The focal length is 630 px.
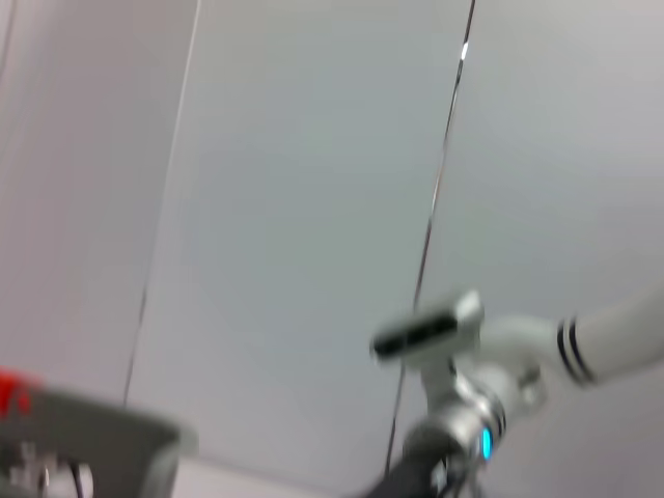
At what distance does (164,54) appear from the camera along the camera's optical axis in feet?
2.91

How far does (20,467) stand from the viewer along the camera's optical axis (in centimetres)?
49.3

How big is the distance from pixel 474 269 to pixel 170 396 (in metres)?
0.46

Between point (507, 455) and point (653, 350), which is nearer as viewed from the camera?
point (653, 350)

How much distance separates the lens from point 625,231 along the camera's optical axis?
804 millimetres

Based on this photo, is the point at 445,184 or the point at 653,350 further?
the point at 445,184

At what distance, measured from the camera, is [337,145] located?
879 mm

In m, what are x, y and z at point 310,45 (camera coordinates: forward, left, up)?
(0.889, 0.020, 0.292)

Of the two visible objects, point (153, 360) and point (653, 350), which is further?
point (153, 360)

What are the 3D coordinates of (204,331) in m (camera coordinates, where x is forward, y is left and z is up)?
(0.906, 0.172, -0.112)

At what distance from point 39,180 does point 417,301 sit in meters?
0.56

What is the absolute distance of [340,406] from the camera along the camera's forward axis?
2.835ft

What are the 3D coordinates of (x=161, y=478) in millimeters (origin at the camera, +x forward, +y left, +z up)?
(287, 74, -102)

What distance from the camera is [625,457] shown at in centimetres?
79.4

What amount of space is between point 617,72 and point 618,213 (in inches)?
7.10

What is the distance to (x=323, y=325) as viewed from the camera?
0.88 metres

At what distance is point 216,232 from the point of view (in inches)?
35.72

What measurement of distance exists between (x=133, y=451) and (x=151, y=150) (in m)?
0.61

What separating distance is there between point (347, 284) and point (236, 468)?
29.9 cm

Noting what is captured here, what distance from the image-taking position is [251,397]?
88.8 cm

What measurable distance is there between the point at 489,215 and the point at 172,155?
1.490 ft
